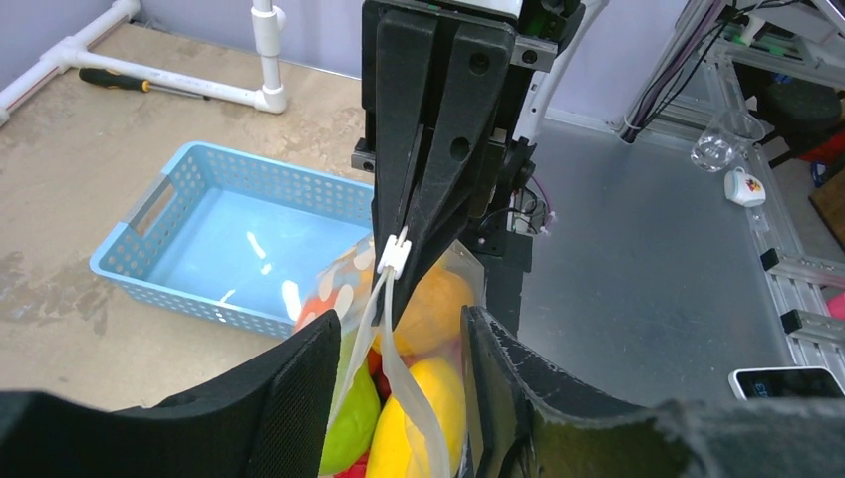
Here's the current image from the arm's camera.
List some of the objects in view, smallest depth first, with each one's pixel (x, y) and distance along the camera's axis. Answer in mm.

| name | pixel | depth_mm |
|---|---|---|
| black smartphone | [798, 381] | 563 |
| blue plastic basket | [217, 235] | 577 |
| white pipe frame | [269, 21] | 601 |
| black yellow screwdriver | [106, 78] | 699 |
| clear glass cup | [729, 135] | 793 |
| black stool | [806, 115] | 1301 |

